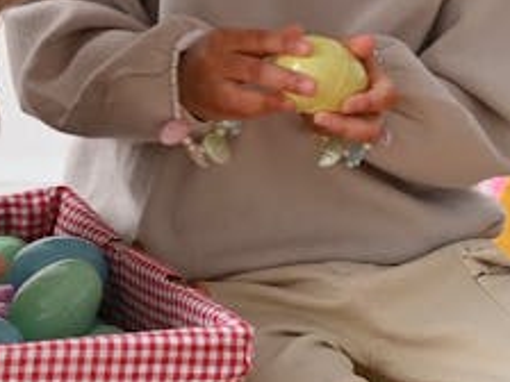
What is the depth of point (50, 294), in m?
1.555
